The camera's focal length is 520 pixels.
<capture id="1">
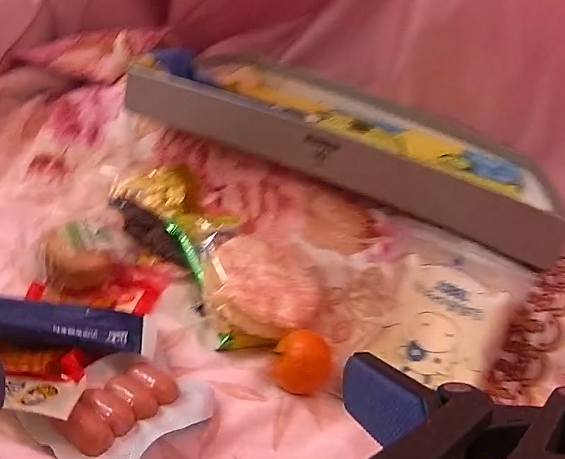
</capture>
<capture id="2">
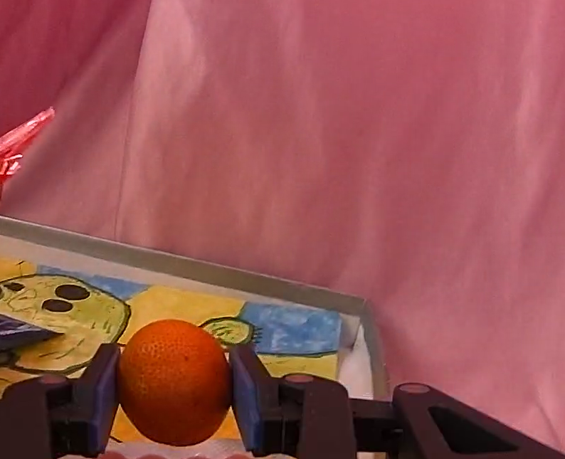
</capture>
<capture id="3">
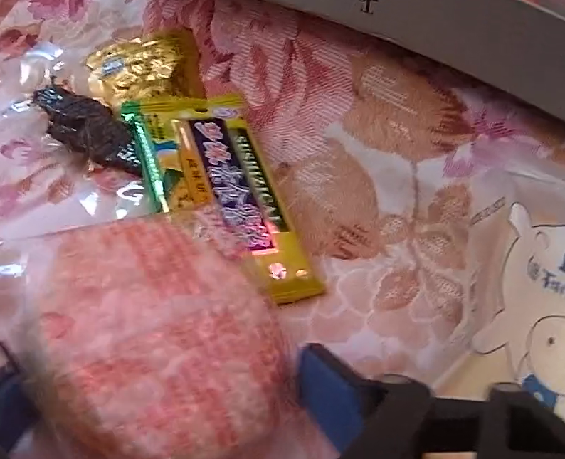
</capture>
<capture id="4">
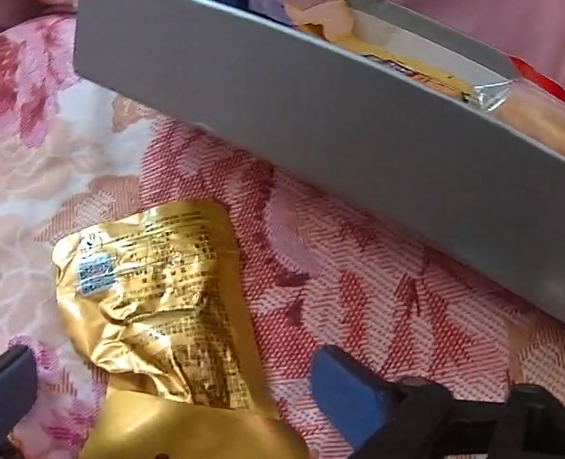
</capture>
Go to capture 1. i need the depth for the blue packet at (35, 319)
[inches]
9.9 inches
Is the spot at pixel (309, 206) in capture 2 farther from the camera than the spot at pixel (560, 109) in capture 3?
yes
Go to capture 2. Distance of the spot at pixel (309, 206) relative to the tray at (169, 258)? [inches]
3.9 inches
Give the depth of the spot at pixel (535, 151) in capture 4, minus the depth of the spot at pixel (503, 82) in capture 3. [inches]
-3.2 inches
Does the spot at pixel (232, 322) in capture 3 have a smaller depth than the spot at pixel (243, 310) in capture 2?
yes
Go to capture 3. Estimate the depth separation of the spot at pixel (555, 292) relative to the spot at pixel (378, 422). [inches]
2.8 inches
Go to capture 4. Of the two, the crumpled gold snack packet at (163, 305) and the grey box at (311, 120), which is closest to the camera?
the grey box
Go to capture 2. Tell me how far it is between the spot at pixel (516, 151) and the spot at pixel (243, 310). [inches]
8.2 inches
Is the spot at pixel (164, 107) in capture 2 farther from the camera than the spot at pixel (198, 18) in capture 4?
yes
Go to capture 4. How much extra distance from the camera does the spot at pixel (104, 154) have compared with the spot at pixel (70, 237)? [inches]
1.1 inches
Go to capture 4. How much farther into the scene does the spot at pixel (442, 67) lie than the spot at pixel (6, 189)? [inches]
5.1 inches
